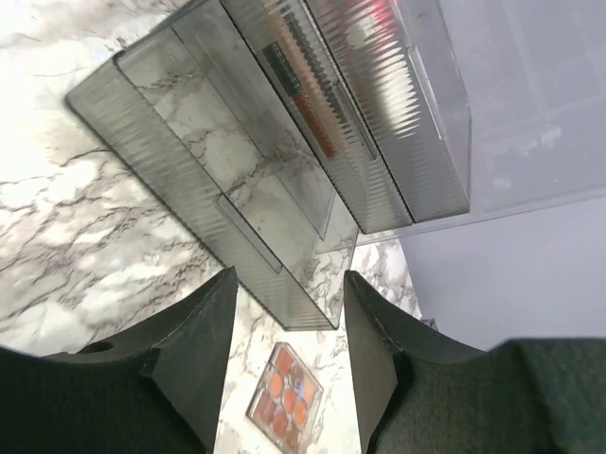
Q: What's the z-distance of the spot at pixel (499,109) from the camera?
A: about 574 millimetres
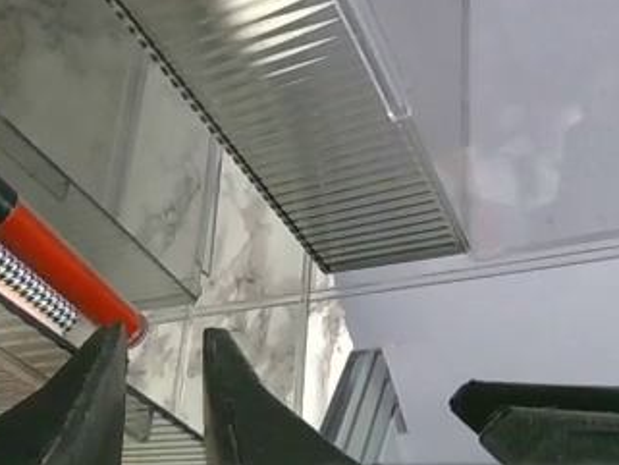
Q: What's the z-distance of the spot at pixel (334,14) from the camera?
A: about 164 millimetres
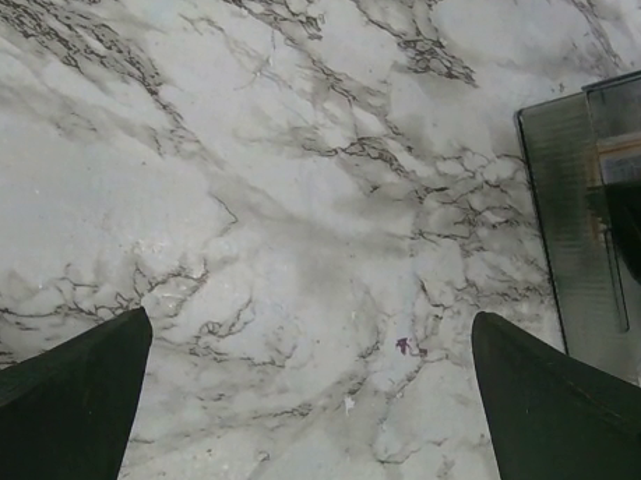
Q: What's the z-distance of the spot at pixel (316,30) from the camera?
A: about 270 millimetres
